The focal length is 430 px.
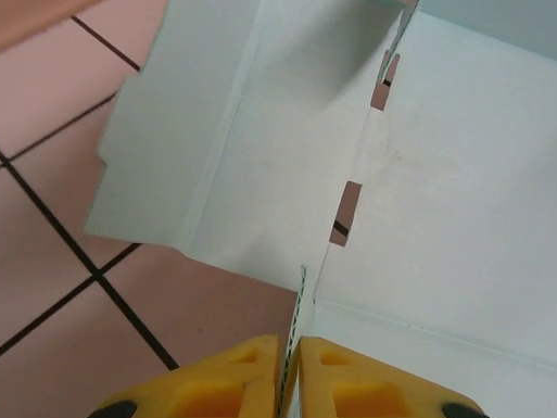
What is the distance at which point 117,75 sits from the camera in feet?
0.932

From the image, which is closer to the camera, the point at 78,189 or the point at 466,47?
the point at 466,47

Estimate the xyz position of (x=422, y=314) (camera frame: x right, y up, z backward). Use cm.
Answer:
(4.4, -3.2, -13.1)

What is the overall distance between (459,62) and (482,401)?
0.350ft

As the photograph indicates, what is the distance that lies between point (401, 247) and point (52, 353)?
0.157 m

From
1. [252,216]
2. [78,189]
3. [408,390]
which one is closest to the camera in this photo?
[408,390]

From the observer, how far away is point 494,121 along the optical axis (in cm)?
13.5

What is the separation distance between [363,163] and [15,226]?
0.623 ft

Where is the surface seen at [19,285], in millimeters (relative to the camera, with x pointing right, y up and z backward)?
(-125, -37, -207)

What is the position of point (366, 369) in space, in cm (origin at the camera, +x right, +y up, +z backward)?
(1.6, -2.8, -7.6)

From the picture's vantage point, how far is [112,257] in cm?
21.2

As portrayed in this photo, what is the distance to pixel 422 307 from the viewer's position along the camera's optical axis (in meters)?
0.131

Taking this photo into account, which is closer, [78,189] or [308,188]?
[308,188]

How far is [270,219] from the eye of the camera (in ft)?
0.418

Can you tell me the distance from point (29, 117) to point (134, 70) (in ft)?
0.235

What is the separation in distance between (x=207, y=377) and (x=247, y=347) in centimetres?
1.4

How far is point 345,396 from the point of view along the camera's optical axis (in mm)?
70

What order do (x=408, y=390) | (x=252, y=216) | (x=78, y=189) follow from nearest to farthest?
(x=408, y=390) → (x=252, y=216) → (x=78, y=189)

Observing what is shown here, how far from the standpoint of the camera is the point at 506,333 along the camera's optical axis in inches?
5.25

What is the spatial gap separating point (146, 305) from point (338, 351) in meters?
0.137

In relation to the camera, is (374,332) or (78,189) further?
(78,189)

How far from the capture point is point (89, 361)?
0.610 feet

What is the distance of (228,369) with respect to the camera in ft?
0.247
